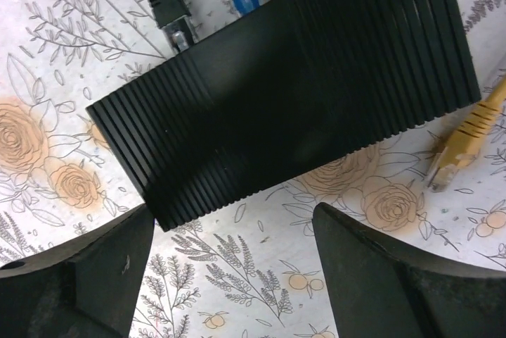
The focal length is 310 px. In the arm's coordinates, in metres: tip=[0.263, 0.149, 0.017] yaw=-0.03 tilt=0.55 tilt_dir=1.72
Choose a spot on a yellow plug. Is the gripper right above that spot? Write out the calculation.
Yellow plug: pixel (454, 158)
Where the gripper would land: (236, 197)
Error right in the image ≈ 0.100 m
Error up in the image ≈ 0.027 m
Image right, in the arm's axes = (cos(yaw), sin(yaw)) = (cos(-0.03), sin(-0.03)) = (1.000, -0.030)
Image up, in the arm's axes = (-sin(yaw), cos(yaw)) = (0.030, 1.000)
Move = error right × image right + error up × image up = 0.100 × (1.000, -0.030) + 0.027 × (0.030, 1.000) = (0.101, 0.024) m
New position = tip + move = (0.263, 0.149) + (0.101, 0.024) = (0.364, 0.173) m
Distance to move = √(0.101² + 0.024²) = 0.104 m
Lined up (within 0.02 m)? 0.104 ≥ 0.02, so no
